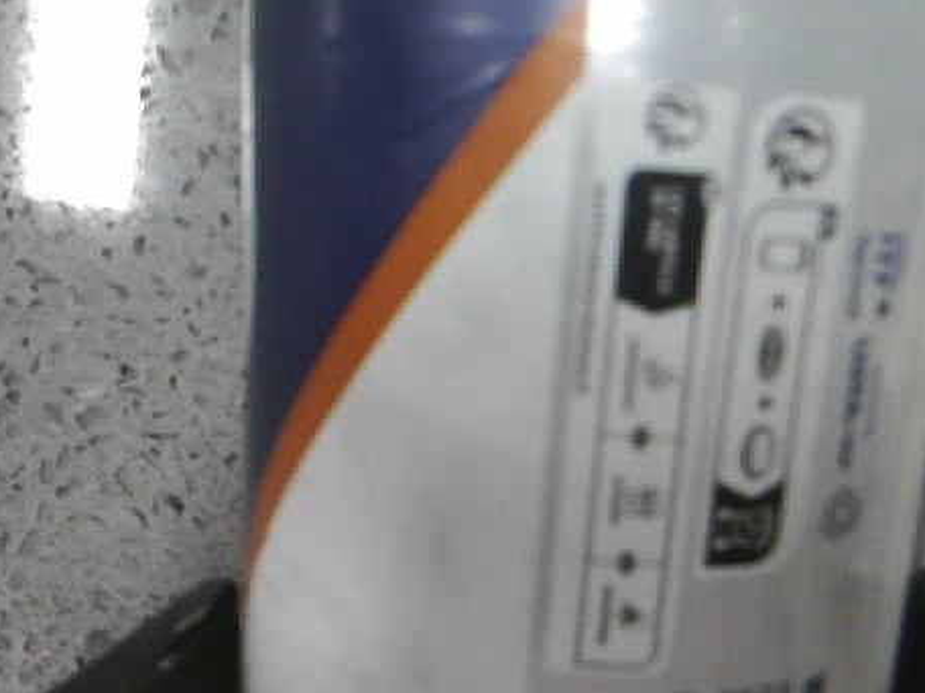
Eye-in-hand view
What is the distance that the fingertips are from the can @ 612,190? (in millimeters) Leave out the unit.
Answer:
61
